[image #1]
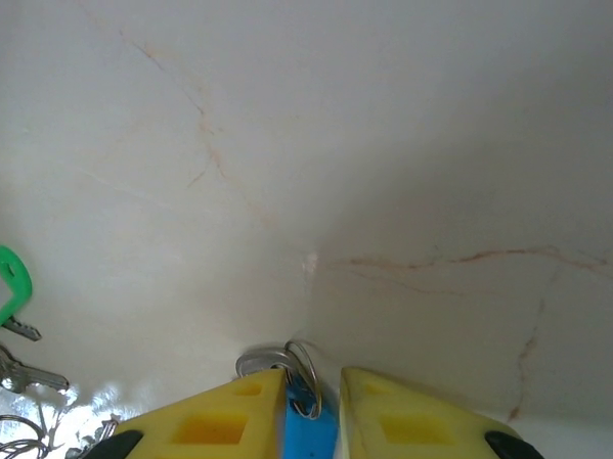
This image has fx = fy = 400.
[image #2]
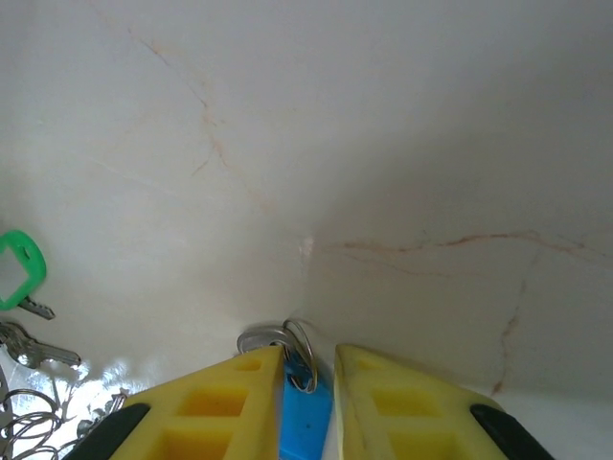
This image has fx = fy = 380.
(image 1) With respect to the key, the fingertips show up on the right side of the frame.
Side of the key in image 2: left.
